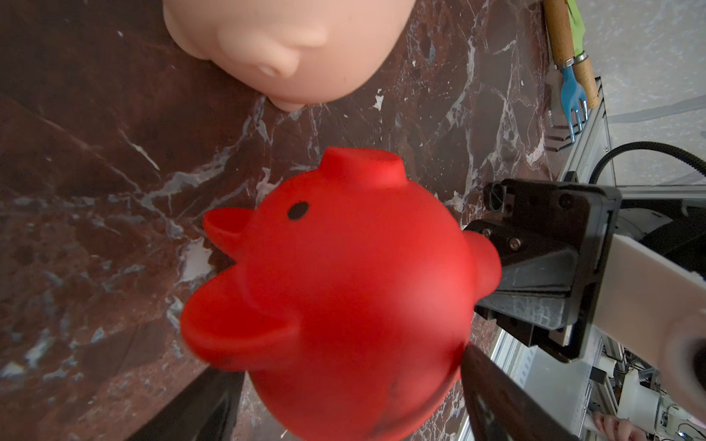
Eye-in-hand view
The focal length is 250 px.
1. Please give the horizontal and the vertical move that line up the jaws with the peach-tan plastic piggy bank at pixel <302, 49>. (in inches) Round it. Write numbers in words.
Left: one inch, up: four inches.
2. Report the distance the peach-tan plastic piggy bank at pixel <302, 49> lies ahead of the fingertips along the gripper's heading. (in inches) Round it. Write numbers in words.
One inch.
